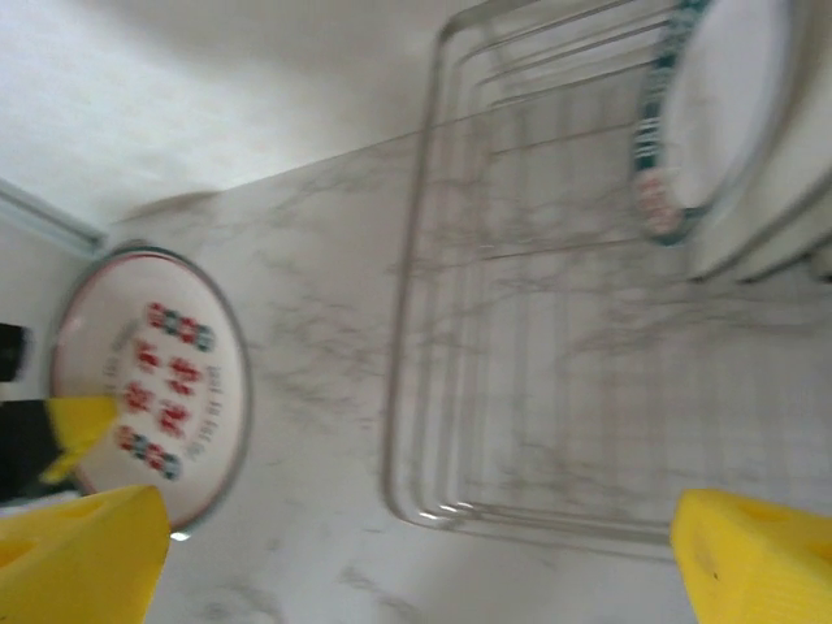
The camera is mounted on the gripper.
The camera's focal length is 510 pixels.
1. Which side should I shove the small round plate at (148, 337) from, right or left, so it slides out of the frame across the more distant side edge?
left
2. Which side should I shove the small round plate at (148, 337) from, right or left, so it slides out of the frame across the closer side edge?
right
